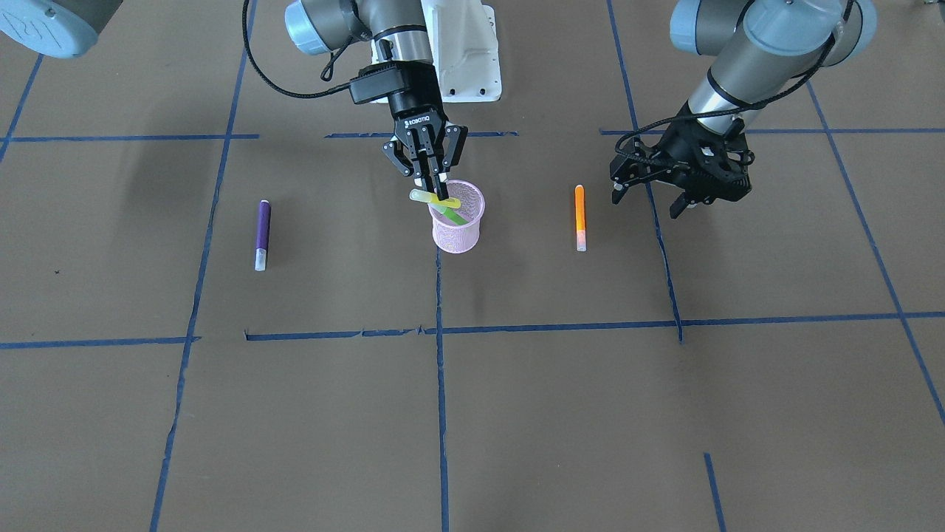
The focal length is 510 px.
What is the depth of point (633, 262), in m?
0.899
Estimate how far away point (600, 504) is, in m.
0.738
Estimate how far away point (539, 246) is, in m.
0.909
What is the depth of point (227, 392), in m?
0.779
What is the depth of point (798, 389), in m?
0.817
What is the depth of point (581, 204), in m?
0.934
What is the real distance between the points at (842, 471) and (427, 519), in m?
0.624
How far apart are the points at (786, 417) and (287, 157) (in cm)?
96.7
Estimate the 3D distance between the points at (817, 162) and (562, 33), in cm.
58.7
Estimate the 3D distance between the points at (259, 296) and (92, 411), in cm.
28.4
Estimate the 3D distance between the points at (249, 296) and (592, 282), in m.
0.578
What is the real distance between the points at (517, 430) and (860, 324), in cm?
62.3
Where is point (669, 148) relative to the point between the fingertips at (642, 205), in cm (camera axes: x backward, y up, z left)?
11.4, 5.6, 0.5
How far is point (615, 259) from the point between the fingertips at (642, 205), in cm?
17.5
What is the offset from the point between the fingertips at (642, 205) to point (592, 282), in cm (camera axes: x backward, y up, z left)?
-13.8, -11.6, 4.1
